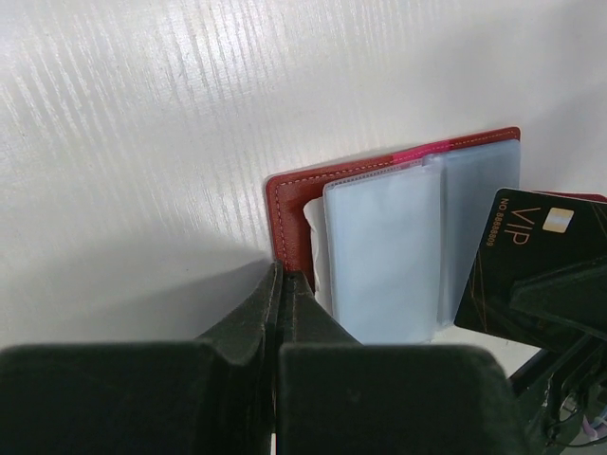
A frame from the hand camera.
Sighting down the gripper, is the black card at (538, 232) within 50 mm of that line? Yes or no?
no
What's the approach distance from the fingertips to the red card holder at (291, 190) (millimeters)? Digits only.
23
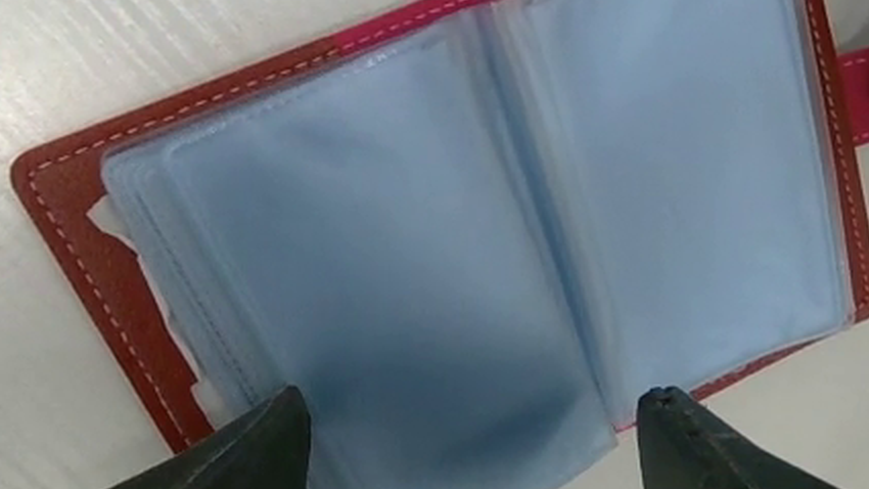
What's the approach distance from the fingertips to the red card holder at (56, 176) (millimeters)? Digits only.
21
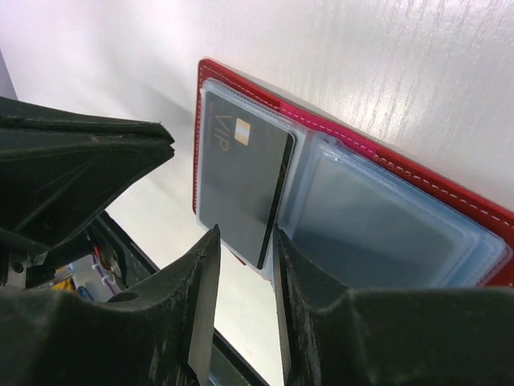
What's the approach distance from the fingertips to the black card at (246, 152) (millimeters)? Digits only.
30
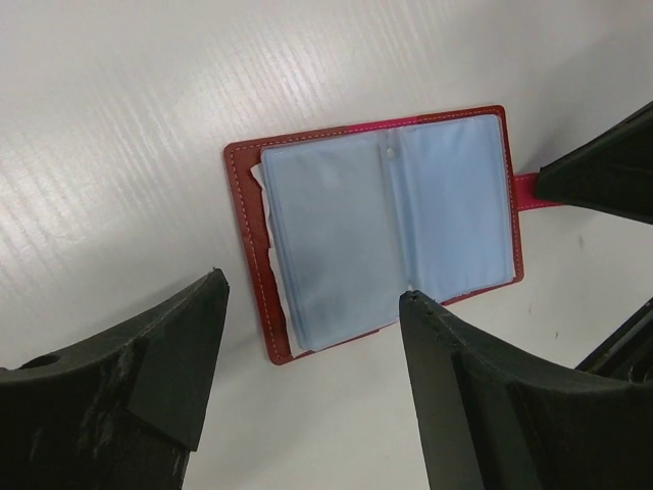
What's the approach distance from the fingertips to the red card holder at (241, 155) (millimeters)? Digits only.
61
